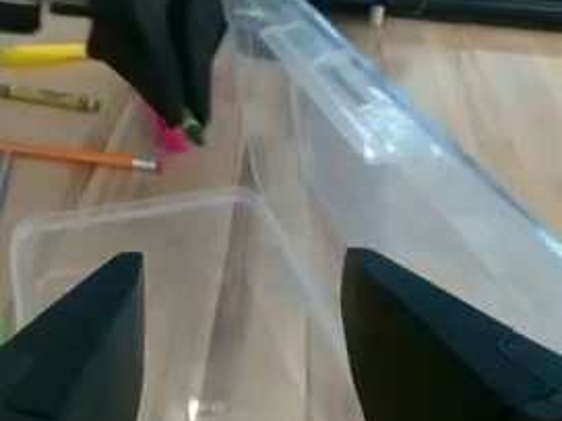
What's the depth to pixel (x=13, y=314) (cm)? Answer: 30.7 centimetres
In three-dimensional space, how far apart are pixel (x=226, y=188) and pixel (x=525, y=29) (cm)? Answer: 36.5 centimetres
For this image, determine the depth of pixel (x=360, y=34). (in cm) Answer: 58.8 centimetres
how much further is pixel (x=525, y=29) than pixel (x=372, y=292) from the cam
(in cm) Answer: 53.3 centimetres
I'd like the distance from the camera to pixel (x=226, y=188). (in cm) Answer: 40.3 centimetres
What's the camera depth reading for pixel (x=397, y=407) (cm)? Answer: 8.7 centimetres
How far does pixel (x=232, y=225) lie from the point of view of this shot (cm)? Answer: 37.6 centimetres
